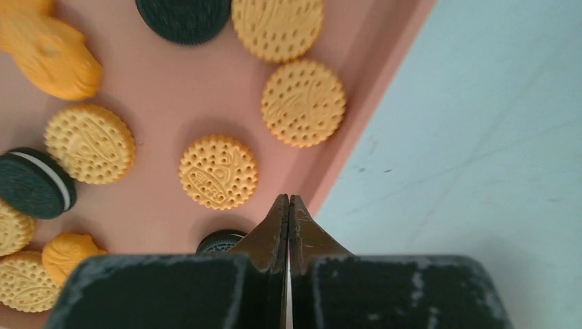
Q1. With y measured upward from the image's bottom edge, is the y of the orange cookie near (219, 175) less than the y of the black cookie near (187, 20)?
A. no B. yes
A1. B.

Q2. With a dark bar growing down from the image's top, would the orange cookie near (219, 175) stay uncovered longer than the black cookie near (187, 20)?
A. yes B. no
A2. A.

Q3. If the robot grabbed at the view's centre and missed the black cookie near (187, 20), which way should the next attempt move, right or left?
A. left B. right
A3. A.

